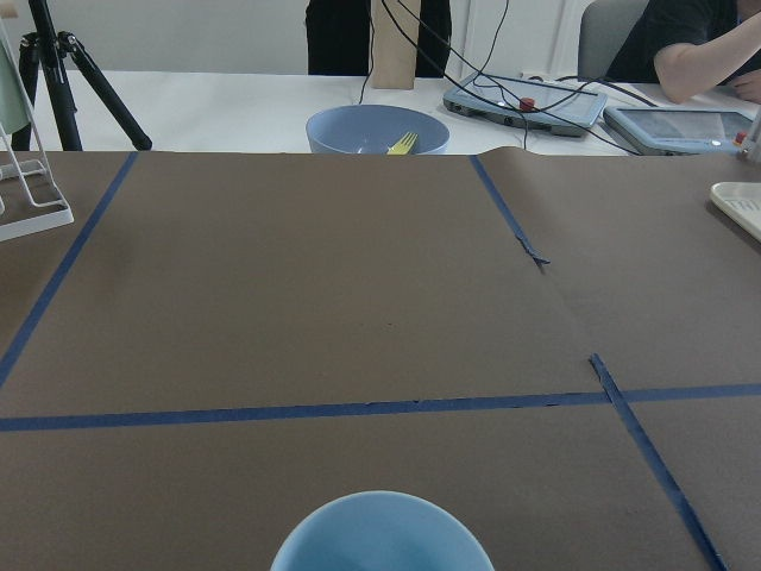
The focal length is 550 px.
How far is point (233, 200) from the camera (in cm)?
55.6
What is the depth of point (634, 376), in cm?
38.7
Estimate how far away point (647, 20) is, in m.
1.407
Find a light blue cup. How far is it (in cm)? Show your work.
Pixel: (369, 529)
Endpoints: (293, 531), (469, 531)
Apparent span = 469 - 293 = 176 px
Actual span ≈ 6.1 cm
Depth = focal length × actual span / apparent span = 550 × 6.1 / 176 = 19.1 cm
